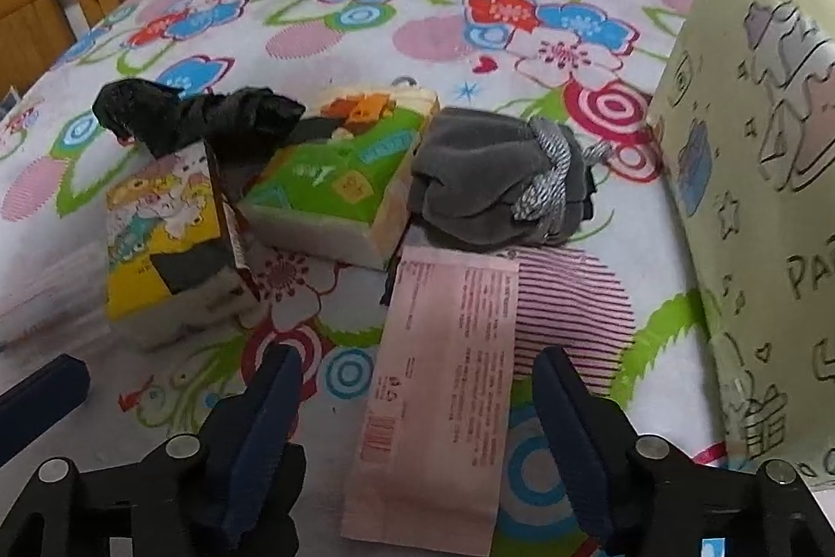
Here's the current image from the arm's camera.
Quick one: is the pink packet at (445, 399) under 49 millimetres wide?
Yes.
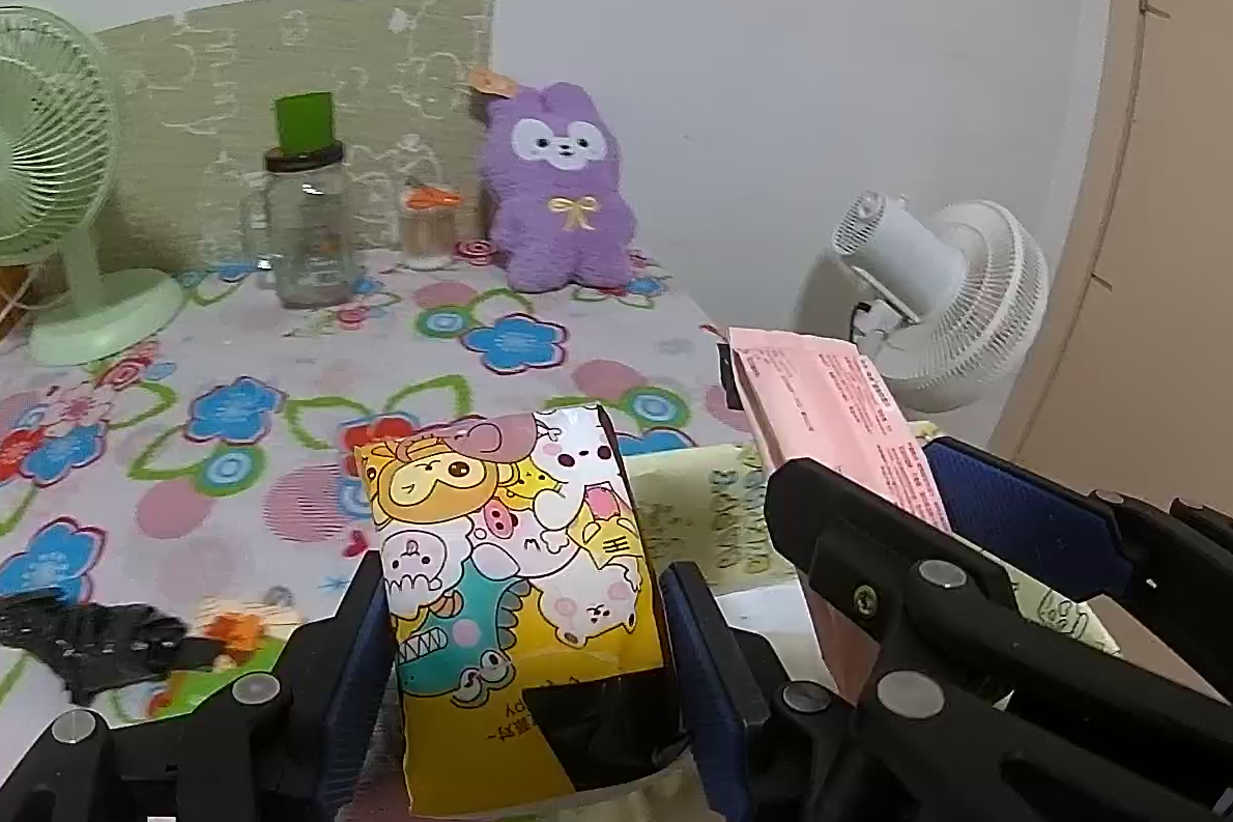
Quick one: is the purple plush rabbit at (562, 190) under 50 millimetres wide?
No.
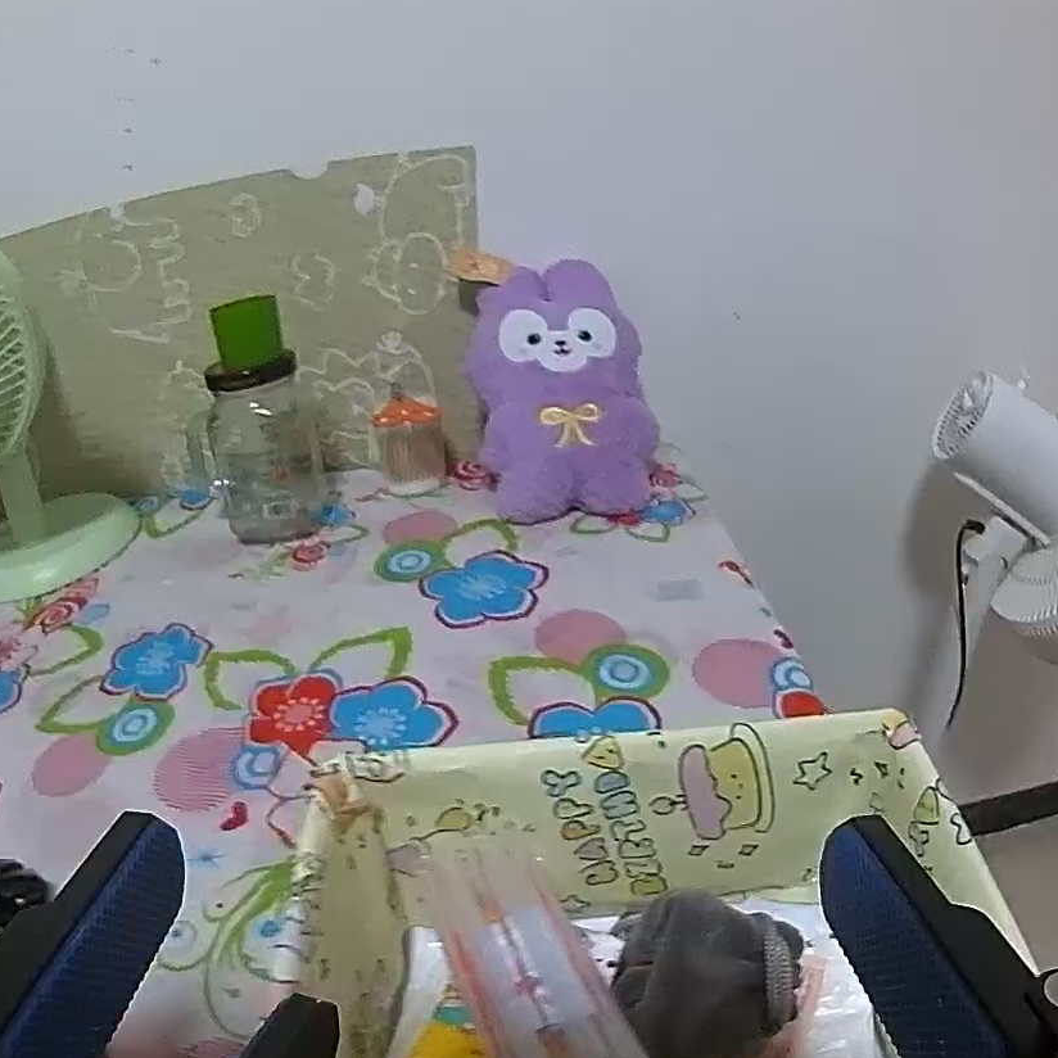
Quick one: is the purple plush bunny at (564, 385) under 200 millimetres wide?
Yes.
